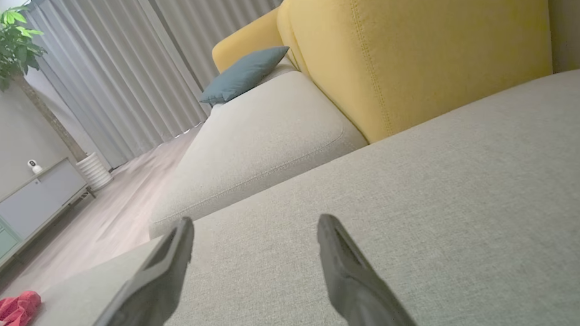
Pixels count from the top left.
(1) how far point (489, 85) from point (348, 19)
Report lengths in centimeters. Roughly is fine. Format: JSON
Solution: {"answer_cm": 26}
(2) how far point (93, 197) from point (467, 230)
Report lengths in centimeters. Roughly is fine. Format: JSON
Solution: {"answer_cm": 356}
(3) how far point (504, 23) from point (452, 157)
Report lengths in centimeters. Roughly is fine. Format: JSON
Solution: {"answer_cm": 32}
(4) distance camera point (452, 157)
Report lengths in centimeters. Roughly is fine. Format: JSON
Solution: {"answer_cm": 35}
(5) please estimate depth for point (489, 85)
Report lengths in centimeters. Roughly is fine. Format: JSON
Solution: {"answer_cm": 57}
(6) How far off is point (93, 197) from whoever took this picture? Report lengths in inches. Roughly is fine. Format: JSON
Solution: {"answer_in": 119}
